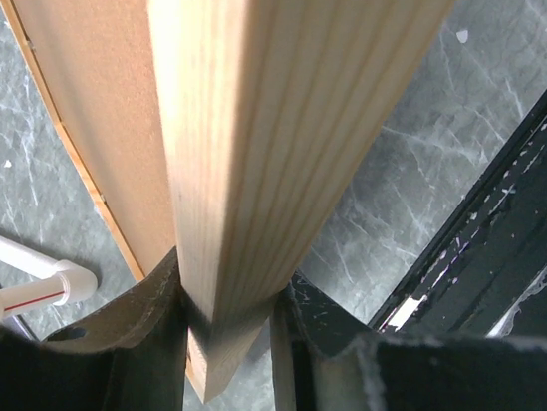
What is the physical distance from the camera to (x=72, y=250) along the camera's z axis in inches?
18.53

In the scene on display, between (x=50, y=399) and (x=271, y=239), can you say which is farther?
(x=271, y=239)

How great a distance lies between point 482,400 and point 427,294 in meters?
0.341

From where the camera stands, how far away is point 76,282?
16.71 inches

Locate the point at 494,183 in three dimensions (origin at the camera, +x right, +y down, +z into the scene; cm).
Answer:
(16.8, -1.7, 33.4)

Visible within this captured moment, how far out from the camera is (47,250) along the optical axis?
48.3 centimetres

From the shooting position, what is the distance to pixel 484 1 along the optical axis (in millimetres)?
335

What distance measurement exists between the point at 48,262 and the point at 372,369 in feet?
1.606

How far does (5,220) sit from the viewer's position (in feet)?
1.655

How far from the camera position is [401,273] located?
0.358 m

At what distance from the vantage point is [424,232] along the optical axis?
35.1cm

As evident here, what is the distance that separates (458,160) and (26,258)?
1.455ft

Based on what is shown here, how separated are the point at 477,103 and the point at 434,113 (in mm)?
31

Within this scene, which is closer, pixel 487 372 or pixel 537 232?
pixel 487 372

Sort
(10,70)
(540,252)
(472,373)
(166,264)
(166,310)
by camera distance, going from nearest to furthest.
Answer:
(472,373)
(166,310)
(166,264)
(540,252)
(10,70)

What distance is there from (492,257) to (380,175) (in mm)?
106

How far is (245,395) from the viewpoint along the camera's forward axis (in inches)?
15.92

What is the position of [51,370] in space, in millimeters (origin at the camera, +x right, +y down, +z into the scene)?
(-23, 17, 43)

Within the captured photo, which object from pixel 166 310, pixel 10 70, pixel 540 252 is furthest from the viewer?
pixel 10 70

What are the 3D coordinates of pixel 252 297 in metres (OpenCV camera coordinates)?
(-0.006, 0.024, 0.113)

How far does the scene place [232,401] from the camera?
40.9cm

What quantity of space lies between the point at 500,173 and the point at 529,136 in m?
0.033

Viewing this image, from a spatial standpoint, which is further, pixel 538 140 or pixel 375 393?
pixel 538 140
